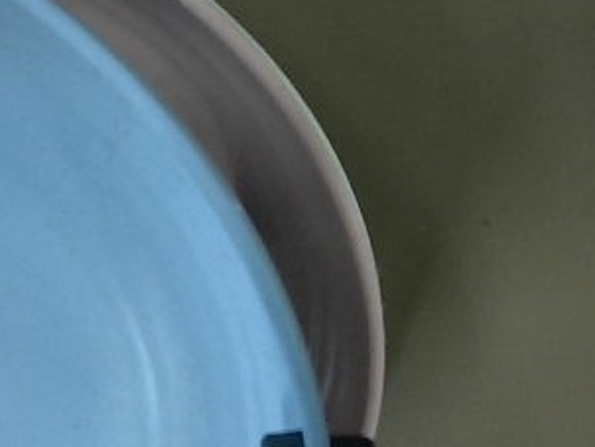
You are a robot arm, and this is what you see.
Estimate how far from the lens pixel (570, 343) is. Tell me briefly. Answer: I'd say 220 millimetres.
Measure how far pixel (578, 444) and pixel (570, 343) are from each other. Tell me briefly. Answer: They're about 28 millimetres apart.
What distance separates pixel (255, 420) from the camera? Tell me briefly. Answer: Approximately 179 millimetres.
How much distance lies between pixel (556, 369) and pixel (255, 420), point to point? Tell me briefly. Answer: About 82 millimetres apart.
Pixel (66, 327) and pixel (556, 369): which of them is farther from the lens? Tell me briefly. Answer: Pixel (556, 369), by depth.
